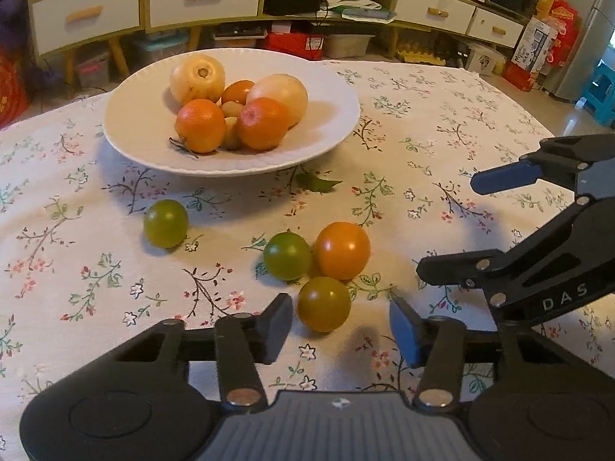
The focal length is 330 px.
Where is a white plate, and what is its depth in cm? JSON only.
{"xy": [132, 125], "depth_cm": 19.9}
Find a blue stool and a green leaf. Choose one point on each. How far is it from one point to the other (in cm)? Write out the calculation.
Blue stool: at (606, 94), depth ≈ 176.9 cm
Green leaf: at (318, 183), depth ≈ 24.4 cm
Difference in the image plane ≈ 235.2 cm
Depth difference = 176.9 - 24.4 = 152.5 cm
Distance = √(difference in the image plane² + depth difference²) = √(235.2² + 152.5²) = 280.3 cm
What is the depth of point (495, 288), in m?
0.129
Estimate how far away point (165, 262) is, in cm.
17.3
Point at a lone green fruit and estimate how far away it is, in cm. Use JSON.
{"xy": [165, 223], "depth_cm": 16.9}
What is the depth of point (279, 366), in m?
0.152
